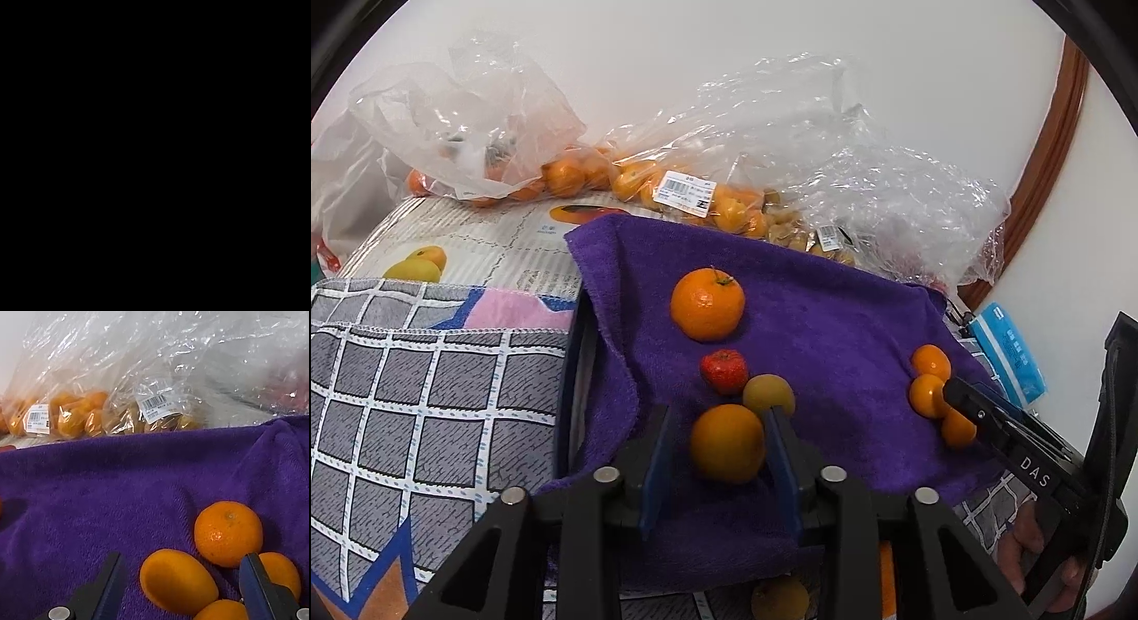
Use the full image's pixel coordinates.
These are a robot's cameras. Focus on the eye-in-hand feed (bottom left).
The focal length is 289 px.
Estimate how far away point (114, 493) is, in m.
0.23
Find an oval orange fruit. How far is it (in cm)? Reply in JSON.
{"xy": [179, 580], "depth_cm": 13.2}
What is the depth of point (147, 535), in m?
0.19
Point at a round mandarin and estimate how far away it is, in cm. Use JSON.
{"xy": [228, 533], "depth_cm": 15.1}
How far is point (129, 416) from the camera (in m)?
0.29
